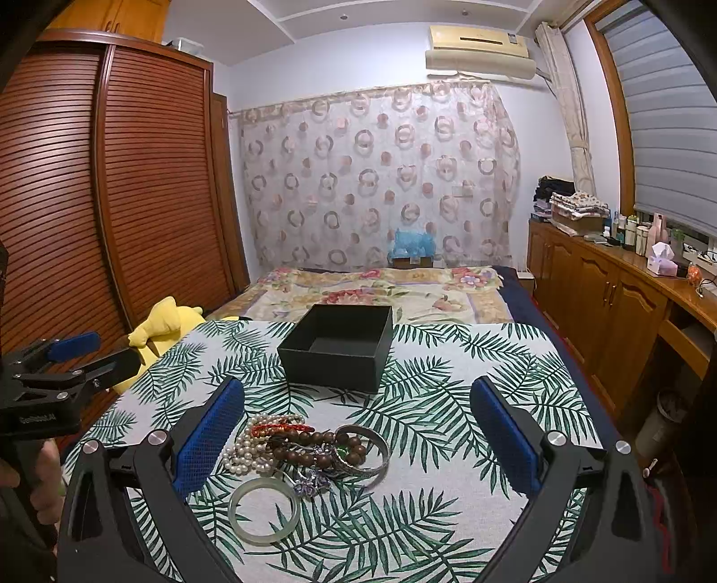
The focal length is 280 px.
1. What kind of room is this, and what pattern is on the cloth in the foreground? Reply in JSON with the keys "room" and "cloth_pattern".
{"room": "bedroom", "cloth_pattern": "green palm leaves on white"}
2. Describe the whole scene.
A cloth-covered surface in a bedroom holds a pile of beaded jewellery and bangles, with an open black box behind them. Gripper jaws with blue pads reach in from the near edge, and another gripper is held at the left. Further back are a bed with a floral cover, a patterned curtain, a large wooden wardrobe on the left and a long wooden cabinet on the right.
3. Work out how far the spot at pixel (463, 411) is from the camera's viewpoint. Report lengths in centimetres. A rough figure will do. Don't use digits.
Twenty-eight centimetres
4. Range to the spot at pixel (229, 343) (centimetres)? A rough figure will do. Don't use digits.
Forty-seven centimetres
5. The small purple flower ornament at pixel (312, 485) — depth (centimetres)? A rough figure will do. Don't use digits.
Twenty-one centimetres
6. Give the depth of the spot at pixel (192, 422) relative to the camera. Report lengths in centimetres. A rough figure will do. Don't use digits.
Eight centimetres
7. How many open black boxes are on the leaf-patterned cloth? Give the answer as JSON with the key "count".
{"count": 1}
